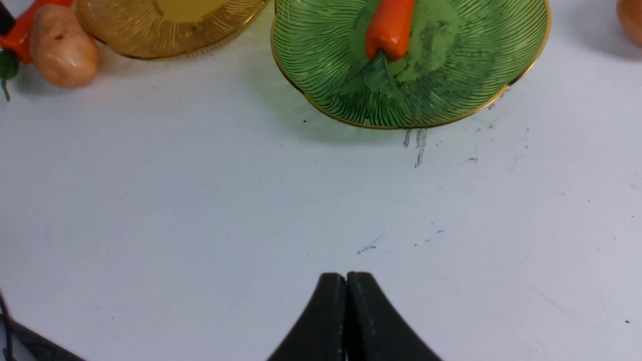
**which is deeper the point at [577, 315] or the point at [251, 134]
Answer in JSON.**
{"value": "point at [251, 134]"}

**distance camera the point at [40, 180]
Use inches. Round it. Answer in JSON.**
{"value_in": 18}

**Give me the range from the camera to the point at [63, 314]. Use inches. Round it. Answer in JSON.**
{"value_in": 16}

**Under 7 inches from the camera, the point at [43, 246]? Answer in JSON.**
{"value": false}

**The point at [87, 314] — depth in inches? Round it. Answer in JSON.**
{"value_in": 16}

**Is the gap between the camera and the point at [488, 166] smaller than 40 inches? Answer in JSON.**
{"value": true}

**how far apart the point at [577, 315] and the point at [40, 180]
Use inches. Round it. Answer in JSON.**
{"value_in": 20}

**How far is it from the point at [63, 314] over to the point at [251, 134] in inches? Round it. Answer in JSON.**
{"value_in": 9}

